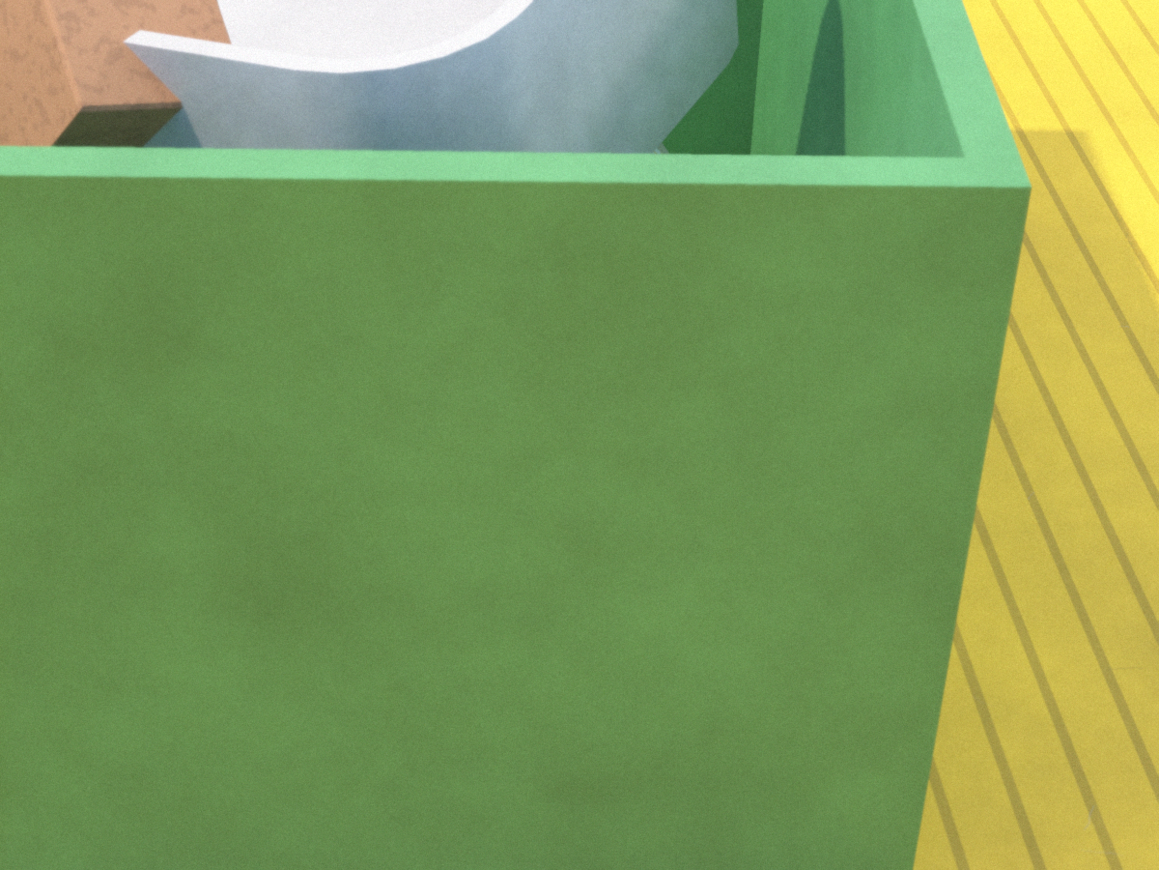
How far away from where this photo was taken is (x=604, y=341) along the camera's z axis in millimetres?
377

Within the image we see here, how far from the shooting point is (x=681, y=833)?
0.451 m

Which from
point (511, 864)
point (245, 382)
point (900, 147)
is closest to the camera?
point (245, 382)

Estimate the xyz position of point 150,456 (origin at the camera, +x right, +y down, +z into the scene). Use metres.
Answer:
(-0.076, 0.004, 0.389)

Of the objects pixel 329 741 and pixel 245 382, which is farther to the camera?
pixel 329 741

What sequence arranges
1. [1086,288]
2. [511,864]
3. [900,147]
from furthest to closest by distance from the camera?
[1086,288] > [511,864] > [900,147]

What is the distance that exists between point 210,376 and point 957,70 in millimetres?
144

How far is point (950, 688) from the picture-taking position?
511 millimetres

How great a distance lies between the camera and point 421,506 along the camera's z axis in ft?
1.303

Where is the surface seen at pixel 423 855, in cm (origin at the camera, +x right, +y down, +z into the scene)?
(-3.2, 8.7, 45.3)

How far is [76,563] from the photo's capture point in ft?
1.323

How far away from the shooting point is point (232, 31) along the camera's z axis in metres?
0.526

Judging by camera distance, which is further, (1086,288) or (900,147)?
(1086,288)

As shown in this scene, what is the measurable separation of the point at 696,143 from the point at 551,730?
0.296 m

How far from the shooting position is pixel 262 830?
44.7cm

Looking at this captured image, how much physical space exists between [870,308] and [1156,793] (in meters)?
0.170

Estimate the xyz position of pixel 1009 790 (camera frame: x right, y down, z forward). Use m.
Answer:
(0.096, 0.079, 0.485)

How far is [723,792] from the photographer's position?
444mm

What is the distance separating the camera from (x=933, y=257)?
36.8cm

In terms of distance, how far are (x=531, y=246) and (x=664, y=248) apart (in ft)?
0.073

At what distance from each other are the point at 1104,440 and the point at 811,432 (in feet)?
0.738

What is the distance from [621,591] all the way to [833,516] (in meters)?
0.042

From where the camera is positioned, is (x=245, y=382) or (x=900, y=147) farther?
(x=900, y=147)
